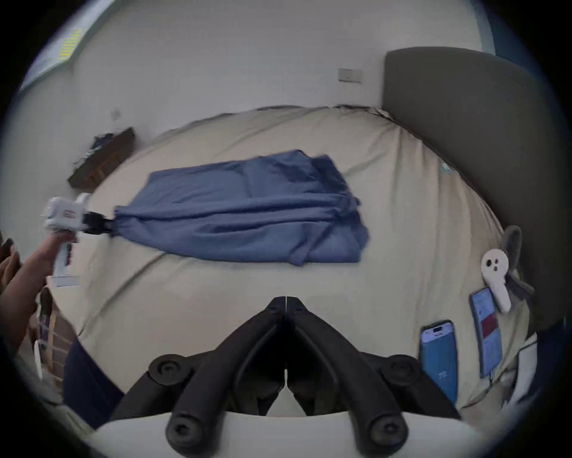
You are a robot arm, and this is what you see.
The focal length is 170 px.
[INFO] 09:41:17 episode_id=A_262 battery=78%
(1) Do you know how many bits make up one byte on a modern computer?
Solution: Eight bits
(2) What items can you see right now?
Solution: Blue fabric, beige sheet, two phones, headboard, a hand, a handheld device, black gripper jaws
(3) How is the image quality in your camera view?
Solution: The picture is somewhat dim and soft, with dark, rounded corners from the wide lens.
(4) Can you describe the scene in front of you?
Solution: A blue piece of fabric lies loosely folded on a bed with a beige sheet, and a hand at the left holds a white and black gripper-like device against its edge. Two phones and a small white object with a face sit on the right side of the bed near a dark grey headboard. Black gripper jaws reach in from the bottom of the view.
(5) How far does the bare beige bed sheet seen at (216, 295) lie from the point of view of this shot in m? Leave out the unit.
Solution: 0.210
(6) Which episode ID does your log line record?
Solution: The log line records episode ID A_262.
